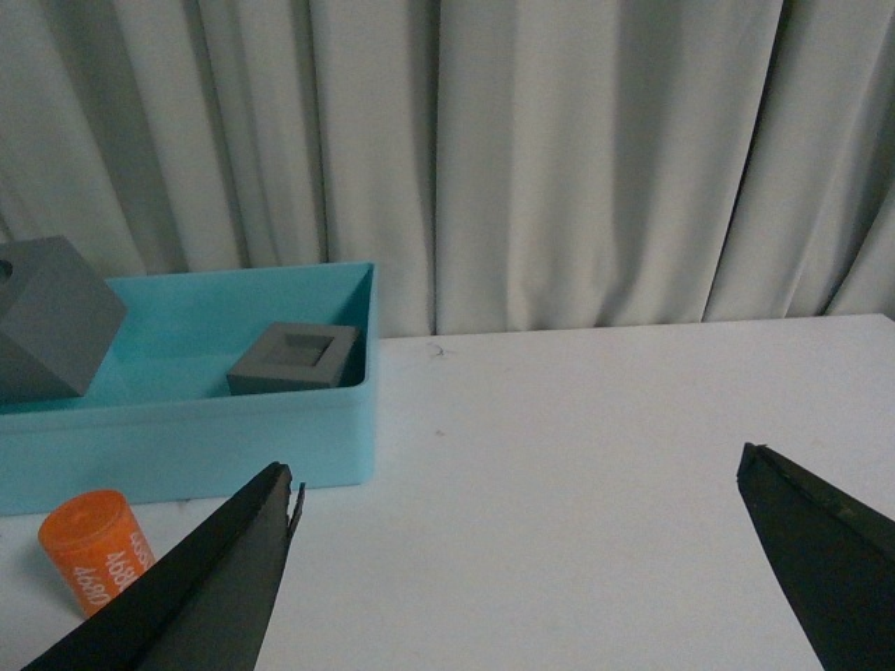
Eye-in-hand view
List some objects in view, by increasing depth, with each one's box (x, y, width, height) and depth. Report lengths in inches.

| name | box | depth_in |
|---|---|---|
| orange pill bottle | [38, 489, 117, 127] | 12.3 |
| dark gray block | [0, 236, 126, 167] | 17.2 |
| dark gray block | [227, 323, 132, 71] | 19.2 |
| gray curtain | [0, 0, 895, 336] | 21.1 |

